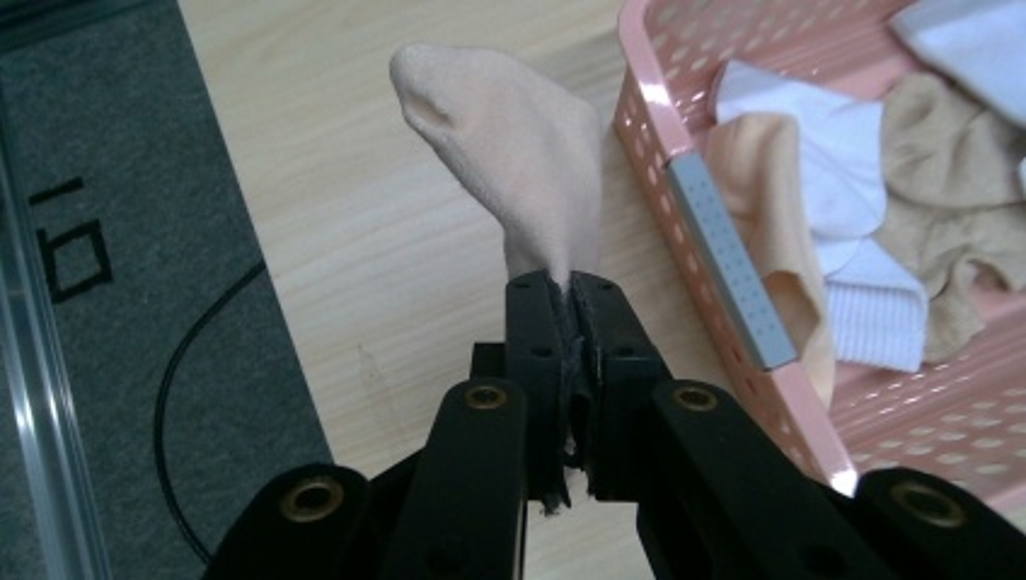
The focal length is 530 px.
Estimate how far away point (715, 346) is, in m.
0.254
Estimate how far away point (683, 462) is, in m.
0.064
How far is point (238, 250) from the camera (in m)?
0.923
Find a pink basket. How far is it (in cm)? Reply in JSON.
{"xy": [935, 419], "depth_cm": 23.1}
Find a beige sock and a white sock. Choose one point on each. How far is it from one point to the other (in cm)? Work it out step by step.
Beige sock: at (511, 131), depth ≈ 12.4 cm
White sock: at (964, 35), depth ≈ 26.5 cm
Gap across the image ≈ 24.7 cm
Depth gap = 26.5 − 12.4 = 14.1 cm
Total distance = √(gap across the image² + depth gap²) = √(24.7² + 14.1²) = 28.4 cm
